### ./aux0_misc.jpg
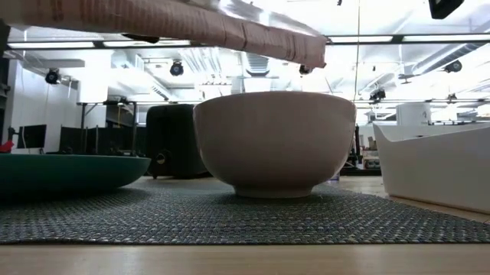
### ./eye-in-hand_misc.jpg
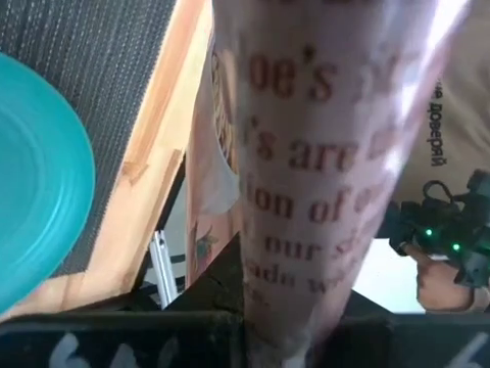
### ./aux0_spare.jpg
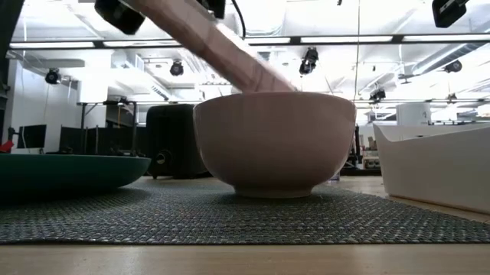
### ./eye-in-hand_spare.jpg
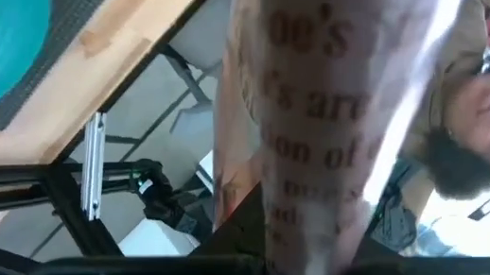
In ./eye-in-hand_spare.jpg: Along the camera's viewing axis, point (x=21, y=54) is 25.2 centimeters out.
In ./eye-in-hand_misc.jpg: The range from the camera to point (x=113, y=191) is 38.2 centimeters.
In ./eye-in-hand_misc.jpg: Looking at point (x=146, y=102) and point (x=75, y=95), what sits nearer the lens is point (x=75, y=95).
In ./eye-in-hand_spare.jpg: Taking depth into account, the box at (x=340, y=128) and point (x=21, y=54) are 29.3 centimeters apart.
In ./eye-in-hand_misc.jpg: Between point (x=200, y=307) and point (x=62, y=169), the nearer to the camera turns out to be point (x=200, y=307).
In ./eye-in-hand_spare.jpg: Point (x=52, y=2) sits 27.4 centimeters from the camera.
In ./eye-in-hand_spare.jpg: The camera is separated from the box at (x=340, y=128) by 4.6 centimeters.
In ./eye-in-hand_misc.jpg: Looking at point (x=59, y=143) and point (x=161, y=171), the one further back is point (x=161, y=171).
